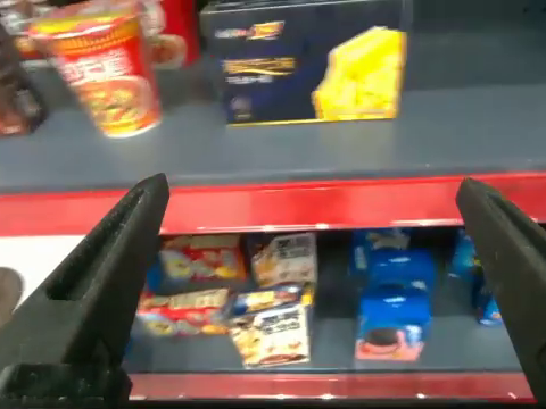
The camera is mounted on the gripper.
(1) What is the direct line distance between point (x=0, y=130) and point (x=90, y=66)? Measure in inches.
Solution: 5.7
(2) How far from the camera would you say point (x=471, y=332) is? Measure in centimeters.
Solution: 62.0
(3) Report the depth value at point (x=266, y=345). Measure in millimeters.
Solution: 562
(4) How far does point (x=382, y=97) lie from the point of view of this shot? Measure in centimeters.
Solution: 33.2
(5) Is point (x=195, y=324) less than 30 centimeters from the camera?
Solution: Nope.
